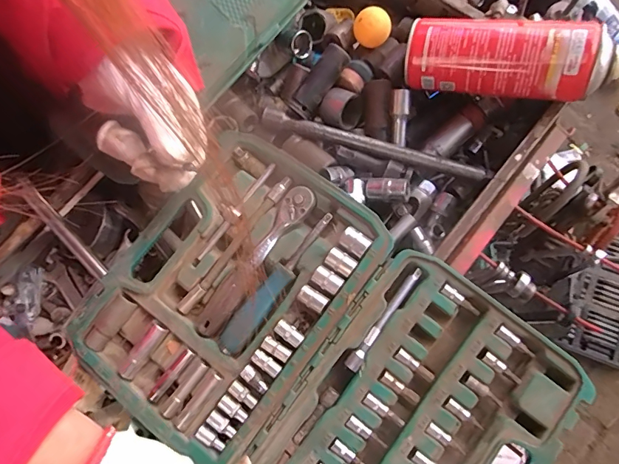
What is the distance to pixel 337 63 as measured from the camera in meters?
0.439

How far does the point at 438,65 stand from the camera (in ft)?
1.313

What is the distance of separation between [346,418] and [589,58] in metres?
0.356

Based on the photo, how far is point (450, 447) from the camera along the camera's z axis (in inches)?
13.64

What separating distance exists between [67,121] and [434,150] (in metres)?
0.365

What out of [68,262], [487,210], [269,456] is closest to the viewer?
[269,456]

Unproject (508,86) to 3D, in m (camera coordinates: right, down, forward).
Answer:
(0.179, -0.130, 0.384)

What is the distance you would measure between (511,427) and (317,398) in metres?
0.155

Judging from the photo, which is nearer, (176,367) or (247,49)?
(176,367)

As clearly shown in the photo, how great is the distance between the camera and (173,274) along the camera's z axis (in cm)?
38.3

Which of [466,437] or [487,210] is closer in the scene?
[466,437]

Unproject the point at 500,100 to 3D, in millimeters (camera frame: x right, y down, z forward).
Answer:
(199, -138, 447)

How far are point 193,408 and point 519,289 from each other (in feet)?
1.022

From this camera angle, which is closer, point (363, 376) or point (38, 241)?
point (363, 376)

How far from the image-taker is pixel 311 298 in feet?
1.173

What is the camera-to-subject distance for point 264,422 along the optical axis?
1.098 feet

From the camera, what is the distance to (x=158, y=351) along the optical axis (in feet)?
1.211

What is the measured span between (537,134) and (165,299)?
376 millimetres

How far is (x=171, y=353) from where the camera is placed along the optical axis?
1.212 ft

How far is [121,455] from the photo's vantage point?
0.242m

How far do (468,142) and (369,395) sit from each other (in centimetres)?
28.2

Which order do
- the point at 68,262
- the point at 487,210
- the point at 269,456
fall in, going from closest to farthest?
1. the point at 269,456
2. the point at 487,210
3. the point at 68,262

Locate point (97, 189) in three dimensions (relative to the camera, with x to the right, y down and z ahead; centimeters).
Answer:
(-22.1, -4.4, 44.6)
